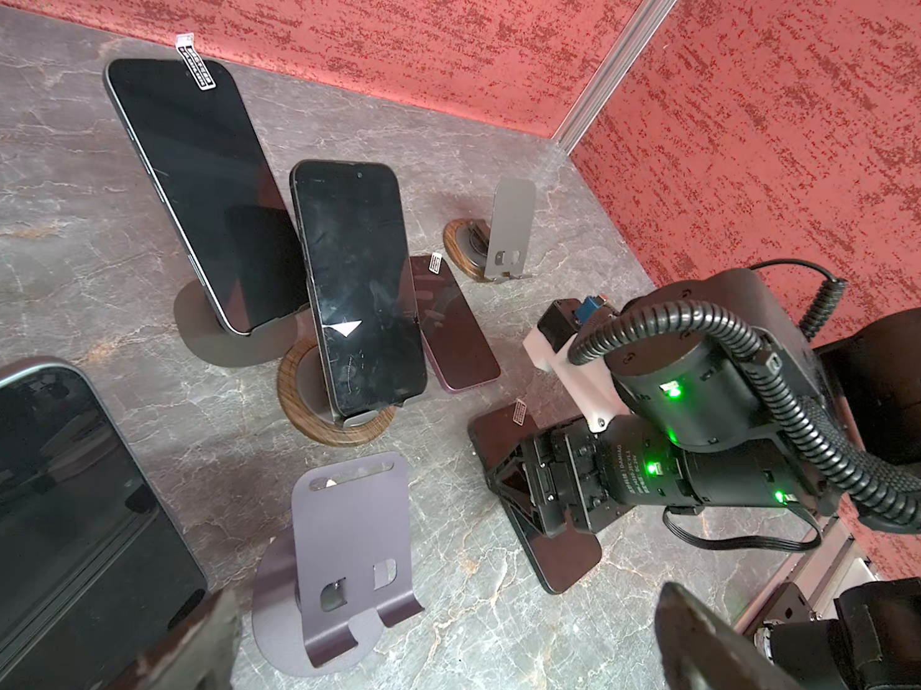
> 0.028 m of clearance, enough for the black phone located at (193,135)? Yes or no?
No.
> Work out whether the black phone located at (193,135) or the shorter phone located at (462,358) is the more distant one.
The shorter phone.
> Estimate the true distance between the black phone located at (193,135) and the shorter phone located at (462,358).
0.256 m.
